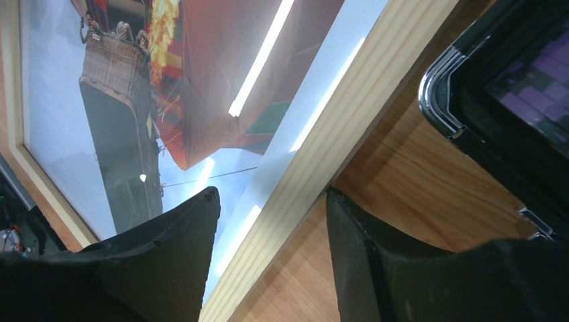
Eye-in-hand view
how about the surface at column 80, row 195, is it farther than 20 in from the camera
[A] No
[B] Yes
A
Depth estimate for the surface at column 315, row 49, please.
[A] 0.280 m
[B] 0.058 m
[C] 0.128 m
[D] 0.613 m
C
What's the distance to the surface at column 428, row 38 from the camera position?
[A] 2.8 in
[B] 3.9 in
B
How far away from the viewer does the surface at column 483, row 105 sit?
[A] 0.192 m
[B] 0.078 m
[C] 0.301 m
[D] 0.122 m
B
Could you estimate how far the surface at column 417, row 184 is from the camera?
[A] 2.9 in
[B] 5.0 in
B
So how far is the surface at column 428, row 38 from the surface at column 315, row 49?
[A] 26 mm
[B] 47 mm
B
